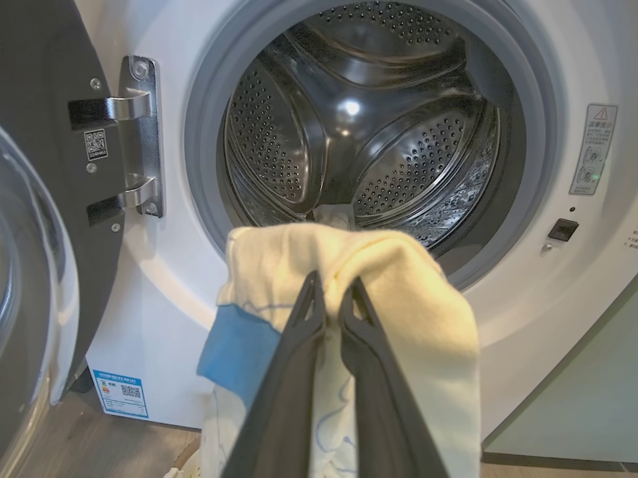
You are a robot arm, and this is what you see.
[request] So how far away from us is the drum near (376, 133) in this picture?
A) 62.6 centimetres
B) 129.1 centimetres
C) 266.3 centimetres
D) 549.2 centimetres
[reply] A
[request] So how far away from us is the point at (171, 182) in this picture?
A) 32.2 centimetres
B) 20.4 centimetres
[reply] A
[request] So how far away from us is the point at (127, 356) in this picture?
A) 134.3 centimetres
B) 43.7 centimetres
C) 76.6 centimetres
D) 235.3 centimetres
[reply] B
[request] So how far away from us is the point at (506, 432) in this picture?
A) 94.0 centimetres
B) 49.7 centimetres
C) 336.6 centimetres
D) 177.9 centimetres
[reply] B
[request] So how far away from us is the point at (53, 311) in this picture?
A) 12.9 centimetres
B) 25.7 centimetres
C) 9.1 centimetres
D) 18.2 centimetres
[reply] D
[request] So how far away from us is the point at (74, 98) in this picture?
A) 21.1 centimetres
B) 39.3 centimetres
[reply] A
